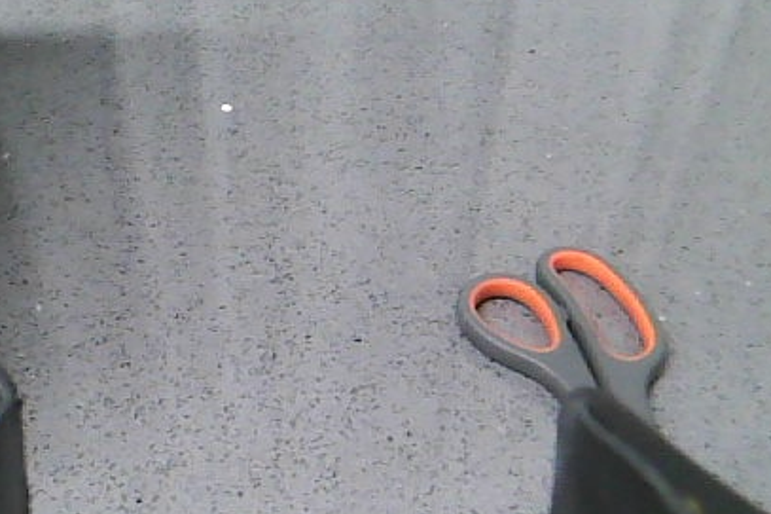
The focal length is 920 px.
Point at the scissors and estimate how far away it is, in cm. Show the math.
Location: (574, 359)
Opposite edges: (461, 295), (668, 350)
Apparent size = √((668 - 461)² + (350 - 295)²) = 214 px
Real size ≈ 8.3 cm
Depth = focal length × real size / apparent size = 920 × 8.3 / 214 = 35.7 cm
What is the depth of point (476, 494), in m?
0.329
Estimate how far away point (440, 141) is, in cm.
49.4
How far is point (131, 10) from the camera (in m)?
0.601
